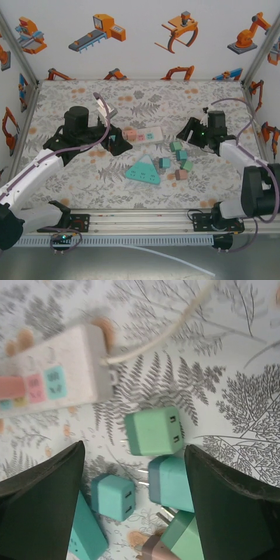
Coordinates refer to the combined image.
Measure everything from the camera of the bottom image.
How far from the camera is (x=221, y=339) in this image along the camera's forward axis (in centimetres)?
18.1

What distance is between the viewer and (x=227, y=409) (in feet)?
0.62

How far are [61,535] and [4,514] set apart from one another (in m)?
0.05

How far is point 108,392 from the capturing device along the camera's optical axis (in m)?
0.24

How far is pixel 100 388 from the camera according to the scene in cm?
23.1

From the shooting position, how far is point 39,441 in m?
0.35

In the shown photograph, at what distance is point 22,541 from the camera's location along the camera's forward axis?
0.07 metres

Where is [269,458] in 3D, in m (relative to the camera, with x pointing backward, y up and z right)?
(-0.177, -0.030, 0.100)

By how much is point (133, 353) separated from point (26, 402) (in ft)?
0.55

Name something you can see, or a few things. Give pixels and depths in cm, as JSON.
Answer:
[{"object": "strip", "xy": [48, 376], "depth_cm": 26.1}]

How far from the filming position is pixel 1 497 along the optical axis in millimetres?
60

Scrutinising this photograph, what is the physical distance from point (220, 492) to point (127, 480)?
0.18 m

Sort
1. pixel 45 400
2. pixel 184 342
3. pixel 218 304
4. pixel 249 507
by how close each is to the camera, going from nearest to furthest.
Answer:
pixel 249 507 < pixel 218 304 < pixel 184 342 < pixel 45 400

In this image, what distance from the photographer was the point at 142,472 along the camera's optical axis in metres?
0.25

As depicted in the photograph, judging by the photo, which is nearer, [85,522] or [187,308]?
[187,308]

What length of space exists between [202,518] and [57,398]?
207mm

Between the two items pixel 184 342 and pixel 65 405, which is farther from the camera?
pixel 65 405

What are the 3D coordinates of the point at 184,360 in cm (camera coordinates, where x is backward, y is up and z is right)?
(-20.1, 5.2, 3.9)
